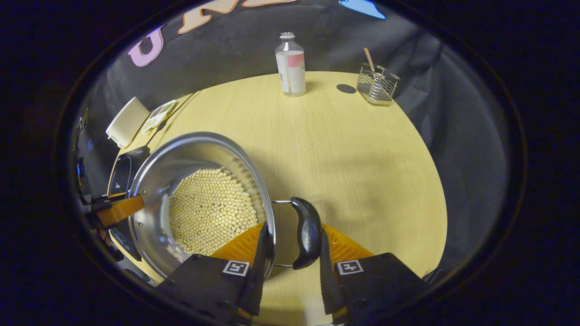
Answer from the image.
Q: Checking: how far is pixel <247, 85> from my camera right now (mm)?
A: Approximately 387 mm.
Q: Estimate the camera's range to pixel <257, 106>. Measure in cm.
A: The depth is 32.5 cm.
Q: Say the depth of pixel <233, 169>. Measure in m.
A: 0.208 m, roughly.
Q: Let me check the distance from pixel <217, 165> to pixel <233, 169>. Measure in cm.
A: 3.9 cm or so.
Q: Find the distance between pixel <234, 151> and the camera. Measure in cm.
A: Close to 16.7 cm.
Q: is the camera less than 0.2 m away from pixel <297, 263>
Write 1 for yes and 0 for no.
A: 1
